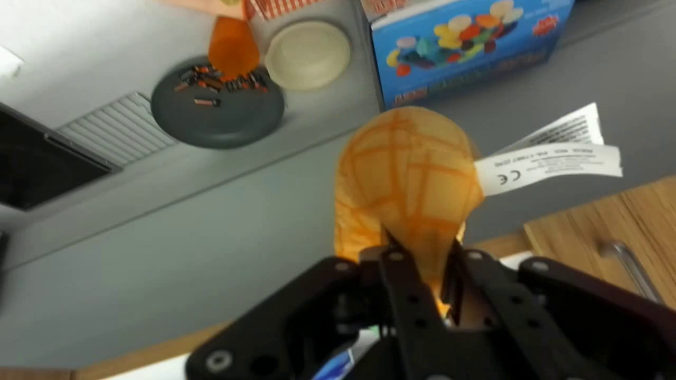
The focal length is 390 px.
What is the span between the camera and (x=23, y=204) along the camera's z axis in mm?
960

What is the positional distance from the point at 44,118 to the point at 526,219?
35.10 inches

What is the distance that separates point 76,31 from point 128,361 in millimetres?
523

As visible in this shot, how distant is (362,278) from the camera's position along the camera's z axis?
0.123 meters

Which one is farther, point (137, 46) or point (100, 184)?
point (100, 184)

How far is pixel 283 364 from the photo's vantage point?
85mm

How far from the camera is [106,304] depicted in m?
0.862

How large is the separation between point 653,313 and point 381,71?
20.10 inches

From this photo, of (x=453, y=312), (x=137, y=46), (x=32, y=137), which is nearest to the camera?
(x=453, y=312)

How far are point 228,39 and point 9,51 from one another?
35.5 cm

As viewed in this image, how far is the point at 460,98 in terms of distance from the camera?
0.742m

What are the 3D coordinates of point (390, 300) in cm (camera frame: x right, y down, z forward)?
(1.3, 2.8, 9.8)

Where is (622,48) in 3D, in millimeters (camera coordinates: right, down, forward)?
(491, -246, 671)

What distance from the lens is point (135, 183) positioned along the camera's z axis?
961 millimetres

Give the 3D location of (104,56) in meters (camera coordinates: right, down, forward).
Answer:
(-0.398, -0.228, 0.656)

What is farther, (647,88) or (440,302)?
(647,88)

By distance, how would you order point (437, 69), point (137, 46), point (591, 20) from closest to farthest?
point (437, 69), point (137, 46), point (591, 20)

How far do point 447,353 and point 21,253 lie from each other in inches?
50.53

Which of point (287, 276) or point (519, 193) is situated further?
point (287, 276)

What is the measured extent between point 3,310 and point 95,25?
800 mm

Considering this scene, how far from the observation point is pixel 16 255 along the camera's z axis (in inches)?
40.48

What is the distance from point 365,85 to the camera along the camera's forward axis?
0.821m

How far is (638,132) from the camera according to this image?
1.990ft
